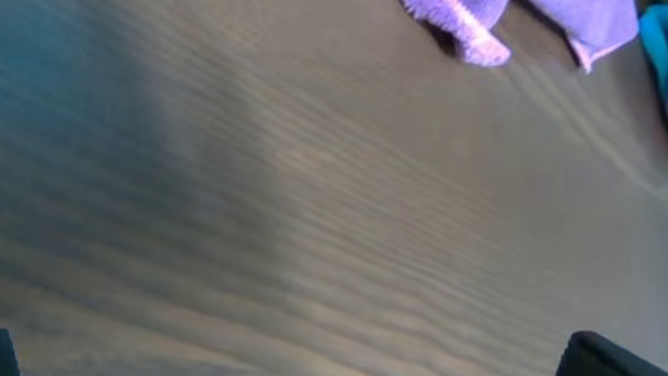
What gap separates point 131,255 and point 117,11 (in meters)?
0.07

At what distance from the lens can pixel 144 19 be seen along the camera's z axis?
181 millimetres

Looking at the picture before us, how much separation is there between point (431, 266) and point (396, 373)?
52mm

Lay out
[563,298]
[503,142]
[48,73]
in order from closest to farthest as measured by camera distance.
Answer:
[48,73] < [503,142] < [563,298]

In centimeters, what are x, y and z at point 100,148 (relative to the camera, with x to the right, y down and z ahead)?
(-6.8, -1.1, 16.5)

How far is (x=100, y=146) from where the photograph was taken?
16.5cm

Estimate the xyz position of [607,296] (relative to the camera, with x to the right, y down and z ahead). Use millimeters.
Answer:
(180, 72, 412)

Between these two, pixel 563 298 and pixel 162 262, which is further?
pixel 563 298

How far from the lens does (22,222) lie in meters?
0.15

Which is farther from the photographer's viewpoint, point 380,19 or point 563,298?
point 563,298

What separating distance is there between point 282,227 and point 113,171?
6.7 cm

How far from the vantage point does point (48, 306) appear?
14.9cm

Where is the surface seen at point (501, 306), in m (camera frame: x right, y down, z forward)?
(0.085, 0.060, 0.314)

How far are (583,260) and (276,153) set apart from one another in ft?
0.86

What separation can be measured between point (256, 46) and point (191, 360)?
0.11 metres

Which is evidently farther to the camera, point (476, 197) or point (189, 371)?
point (476, 197)

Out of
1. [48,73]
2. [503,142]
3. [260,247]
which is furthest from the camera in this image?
[503,142]

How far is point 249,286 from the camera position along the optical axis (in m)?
0.20

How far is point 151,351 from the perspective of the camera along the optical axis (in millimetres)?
169

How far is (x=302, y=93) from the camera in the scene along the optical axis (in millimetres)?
228

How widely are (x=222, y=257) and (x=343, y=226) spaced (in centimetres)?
6.0

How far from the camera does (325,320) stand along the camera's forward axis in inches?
8.73

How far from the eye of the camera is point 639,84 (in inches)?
21.35
